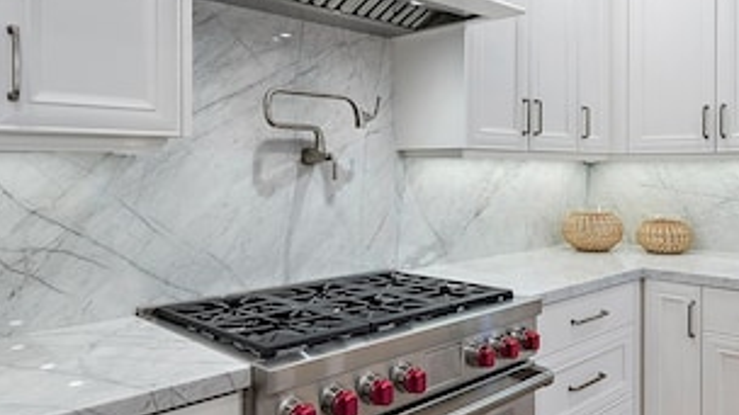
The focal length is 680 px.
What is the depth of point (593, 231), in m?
3.098
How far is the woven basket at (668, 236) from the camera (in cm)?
307.4
